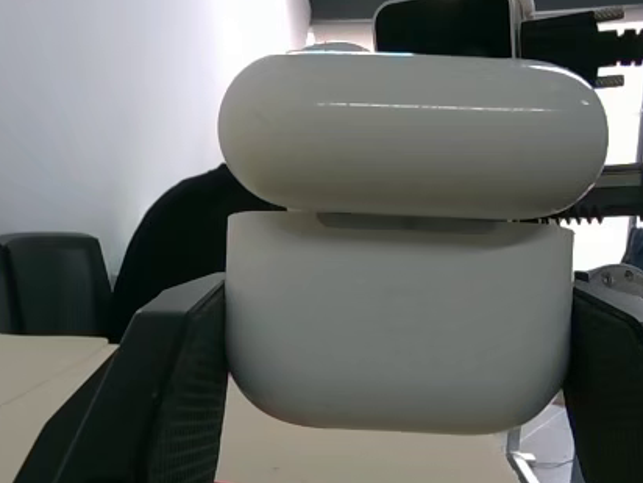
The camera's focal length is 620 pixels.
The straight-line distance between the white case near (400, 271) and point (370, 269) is 0.4cm.
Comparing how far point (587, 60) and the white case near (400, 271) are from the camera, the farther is point (587, 60).
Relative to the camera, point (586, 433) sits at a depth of 8.2cm.
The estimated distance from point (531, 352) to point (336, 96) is 4.3cm.
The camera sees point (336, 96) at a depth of 7.7cm.
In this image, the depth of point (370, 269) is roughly 8.5cm.
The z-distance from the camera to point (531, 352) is 8.3cm.
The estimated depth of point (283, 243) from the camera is 8.7cm.
